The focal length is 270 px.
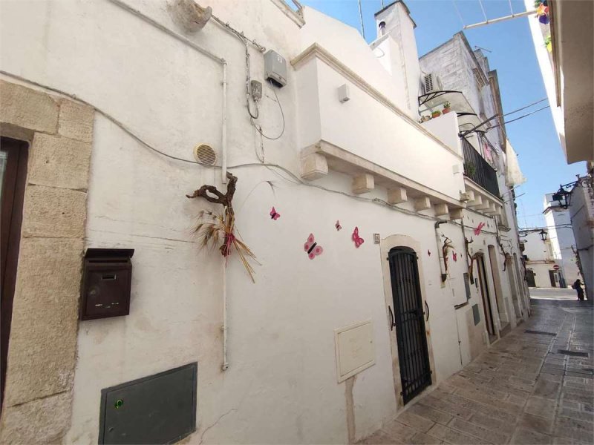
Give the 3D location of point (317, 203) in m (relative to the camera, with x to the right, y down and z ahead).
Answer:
(0.26, -0.24, 3.42)

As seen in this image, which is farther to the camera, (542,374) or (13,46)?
(542,374)

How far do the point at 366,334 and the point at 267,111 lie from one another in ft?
10.3

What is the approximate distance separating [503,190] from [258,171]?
49.8 ft

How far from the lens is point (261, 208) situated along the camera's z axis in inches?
111

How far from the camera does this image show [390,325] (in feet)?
13.7

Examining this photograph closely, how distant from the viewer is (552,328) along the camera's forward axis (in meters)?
9.47

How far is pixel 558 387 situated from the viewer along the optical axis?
4895mm

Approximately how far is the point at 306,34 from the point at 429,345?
18.7 feet

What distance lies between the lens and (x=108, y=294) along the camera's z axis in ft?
5.62

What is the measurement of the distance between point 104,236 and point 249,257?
119 centimetres

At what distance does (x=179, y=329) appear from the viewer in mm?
2072

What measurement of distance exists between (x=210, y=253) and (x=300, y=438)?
2083mm

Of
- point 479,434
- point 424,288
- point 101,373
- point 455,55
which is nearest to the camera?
point 101,373

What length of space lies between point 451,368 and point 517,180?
926cm

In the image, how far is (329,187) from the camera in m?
3.63

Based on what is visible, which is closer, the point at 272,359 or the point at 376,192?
the point at 272,359

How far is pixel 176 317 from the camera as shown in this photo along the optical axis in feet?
6.80

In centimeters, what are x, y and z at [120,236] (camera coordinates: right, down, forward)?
(-123, 10, 188)

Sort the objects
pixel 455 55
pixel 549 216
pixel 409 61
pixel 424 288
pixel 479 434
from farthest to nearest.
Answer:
pixel 549 216 → pixel 455 55 → pixel 409 61 → pixel 424 288 → pixel 479 434

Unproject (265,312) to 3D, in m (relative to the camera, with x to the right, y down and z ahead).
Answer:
(-0.31, 0.88, 2.65)

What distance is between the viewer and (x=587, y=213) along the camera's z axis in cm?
1441

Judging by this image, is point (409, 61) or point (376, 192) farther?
point (409, 61)
